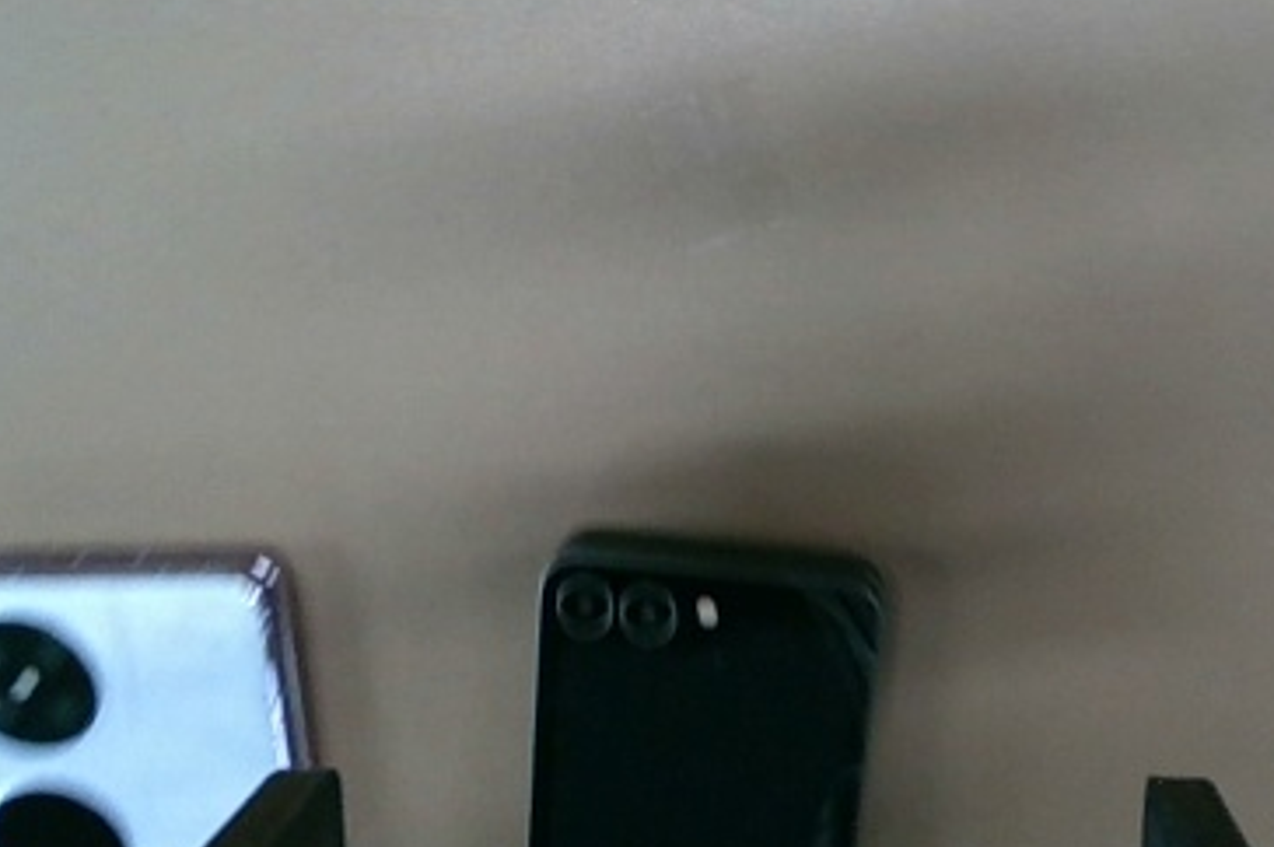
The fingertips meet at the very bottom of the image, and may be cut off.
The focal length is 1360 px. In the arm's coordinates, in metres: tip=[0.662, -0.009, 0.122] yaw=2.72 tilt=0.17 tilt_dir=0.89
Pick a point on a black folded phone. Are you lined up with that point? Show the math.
Black folded phone: at (701, 729)
Where the gripper would land: (809, 444)
Error right in the picture ≈ -0.023 m
Error up in the picture ≈ -0.058 m
Picture right, in the arm's axes = (cos(yaw), sin(yaw)) = (cos(2.72), sin(2.72)) = (-0.912, 0.409)
Picture up, in the arm's axes = (-sin(yaw), cos(yaw)) = (-0.409, -0.912)
Move = error right * picture right + error up * picture up = -0.023 * (-0.912, 0.409) + (-0.058) * (-0.409, -0.912) = (0.045, 0.043) m
New position = tip + move = (0.662, -0.009) + (0.045, 0.043) = (0.707, 0.034) m
Distance to move = sqrt(0.045^2 + 0.043^2) = 0.062 m
Lined up (within 0.02 m)? 0.062 >= 0.02, so no
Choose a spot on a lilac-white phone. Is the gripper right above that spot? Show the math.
Lilac-white phone: at (120, 729)
Where the gripper would land: (809, 444)
Error right in the picture ≈ -0.148 m
Error up in the picture ≈ -0.058 m
Picture right, in the arm's axes = (cos(yaw), sin(yaw)) = (cos(2.72), sin(2.72)) = (-0.912, 0.409)
Picture up, in the arm's axes = (-sin(yaw), cos(yaw)) = (-0.409, -0.912)
Move = error right * picture right + error up * picture up = -0.148 * (-0.912, 0.409) + (-0.058) * (-0.409, -0.912) = (0.159, -0.008) m
New position = tip + move = (0.662, -0.009) + (0.159, -0.008) = (0.821, -0.017) m
Distance to move = sqrt(0.159^2 + (-0.008)^2) = 0.159 m
Lined up (within 0.02 m)? 0.159 >= 0.02, so no
